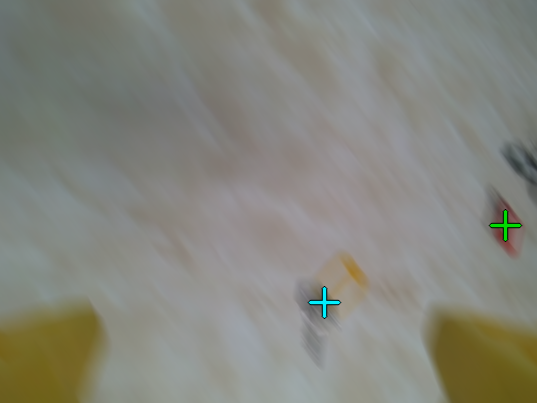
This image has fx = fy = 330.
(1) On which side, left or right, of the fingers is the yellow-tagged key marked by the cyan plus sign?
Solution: It's right for the yellow-tagged key marked by the cyan plus sign.
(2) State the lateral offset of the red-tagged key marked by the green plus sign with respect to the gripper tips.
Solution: 10.8 in to the right, roughly.
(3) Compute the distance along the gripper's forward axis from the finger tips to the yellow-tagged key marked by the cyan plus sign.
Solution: The yellow-tagged key marked by the cyan plus sign: 5.2 in.
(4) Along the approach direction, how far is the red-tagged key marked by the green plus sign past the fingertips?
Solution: Approx. 10.1 in.
